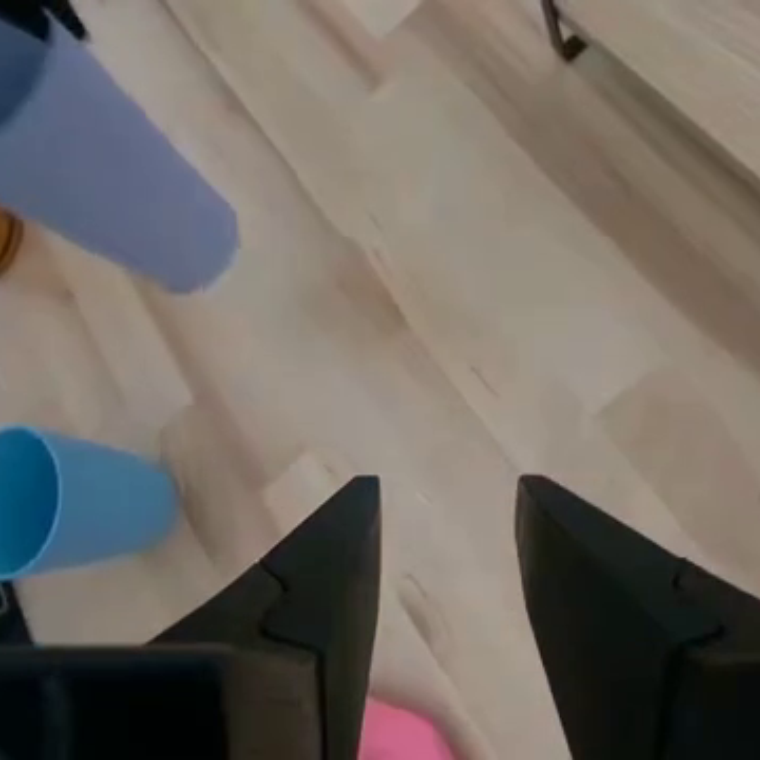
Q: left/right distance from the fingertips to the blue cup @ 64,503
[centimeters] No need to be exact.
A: Best guess: 17 cm left.
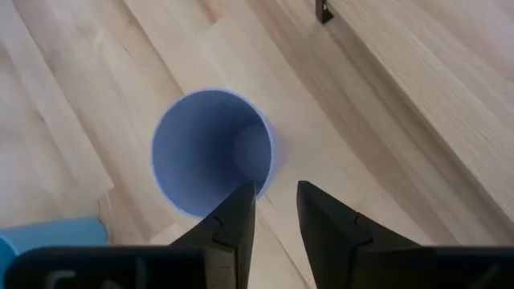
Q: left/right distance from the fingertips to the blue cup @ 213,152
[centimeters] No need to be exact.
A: Best guess: 5 cm left.
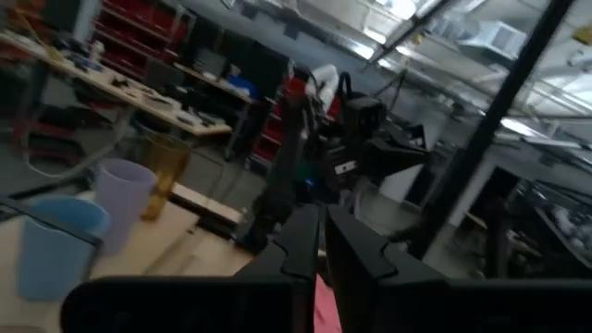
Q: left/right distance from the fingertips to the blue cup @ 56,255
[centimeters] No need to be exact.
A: Best guess: 27 cm left.
